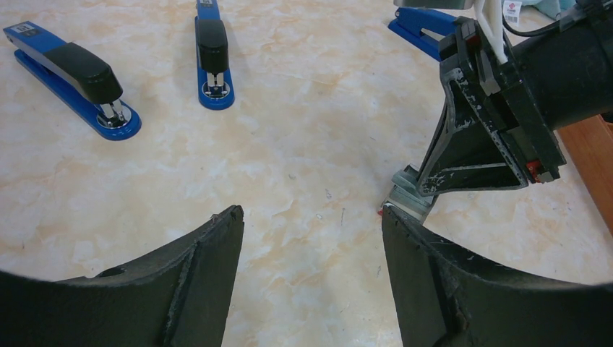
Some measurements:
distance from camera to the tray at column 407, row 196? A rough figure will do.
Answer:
Approximately 12 inches.
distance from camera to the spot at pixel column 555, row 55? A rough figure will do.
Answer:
Approximately 6 inches.
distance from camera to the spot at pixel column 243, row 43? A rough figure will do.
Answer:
Approximately 15 inches.
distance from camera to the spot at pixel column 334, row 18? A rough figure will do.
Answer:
Approximately 18 inches.
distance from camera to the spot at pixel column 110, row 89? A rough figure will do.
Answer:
Approximately 10 inches.
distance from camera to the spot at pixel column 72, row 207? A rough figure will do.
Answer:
Approximately 10 inches.
